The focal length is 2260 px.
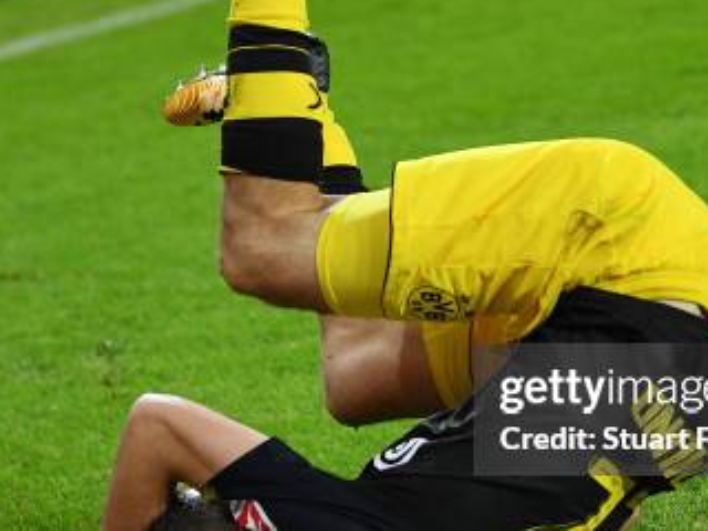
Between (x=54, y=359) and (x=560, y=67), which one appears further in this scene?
(x=560, y=67)

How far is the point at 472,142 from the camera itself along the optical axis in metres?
9.83

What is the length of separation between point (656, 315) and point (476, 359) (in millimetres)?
603

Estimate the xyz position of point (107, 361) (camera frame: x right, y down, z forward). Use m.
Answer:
(-0.80, 0.31, 7.37)

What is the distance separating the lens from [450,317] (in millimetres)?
4981

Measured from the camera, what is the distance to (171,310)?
7.91m

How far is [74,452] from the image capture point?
255 inches

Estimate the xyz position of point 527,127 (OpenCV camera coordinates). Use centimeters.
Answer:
(76, -61, 995)

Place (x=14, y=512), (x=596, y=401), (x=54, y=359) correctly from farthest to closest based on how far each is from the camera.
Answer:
(x=54, y=359) > (x=14, y=512) > (x=596, y=401)

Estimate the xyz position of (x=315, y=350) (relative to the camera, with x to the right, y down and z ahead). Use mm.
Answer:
(-125, 275, 7317)

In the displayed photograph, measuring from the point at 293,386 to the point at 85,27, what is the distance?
6.64m

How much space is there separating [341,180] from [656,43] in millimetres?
5716

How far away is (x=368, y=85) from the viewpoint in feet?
36.5

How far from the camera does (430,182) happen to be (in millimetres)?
4906

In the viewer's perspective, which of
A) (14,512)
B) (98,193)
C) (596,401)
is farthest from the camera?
(98,193)

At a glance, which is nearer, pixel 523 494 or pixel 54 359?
pixel 523 494

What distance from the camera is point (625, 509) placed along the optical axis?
500 centimetres

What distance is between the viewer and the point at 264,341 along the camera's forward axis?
7465 mm

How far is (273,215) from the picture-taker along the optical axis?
5.05 metres

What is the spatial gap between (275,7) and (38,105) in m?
6.41

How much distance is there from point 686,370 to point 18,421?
103 inches

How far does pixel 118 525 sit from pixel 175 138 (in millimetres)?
5607

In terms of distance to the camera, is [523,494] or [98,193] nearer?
[523,494]
